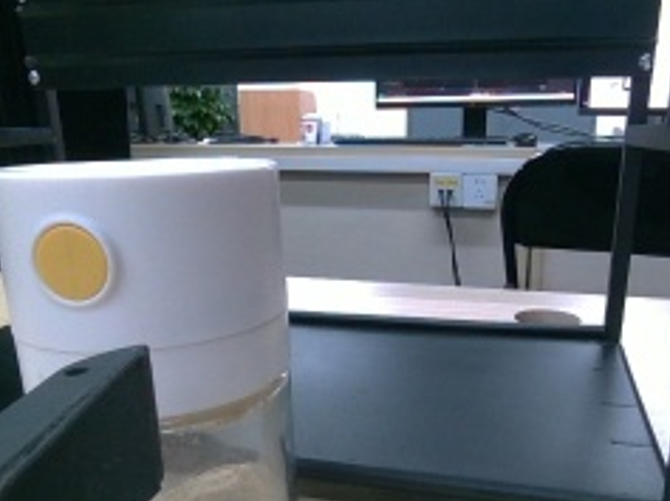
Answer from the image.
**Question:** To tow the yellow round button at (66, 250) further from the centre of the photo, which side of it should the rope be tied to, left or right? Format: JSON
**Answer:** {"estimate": "left"}

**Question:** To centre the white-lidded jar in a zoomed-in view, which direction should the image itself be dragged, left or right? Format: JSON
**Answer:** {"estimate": "right"}

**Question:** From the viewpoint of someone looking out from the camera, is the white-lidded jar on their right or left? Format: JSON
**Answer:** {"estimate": "left"}

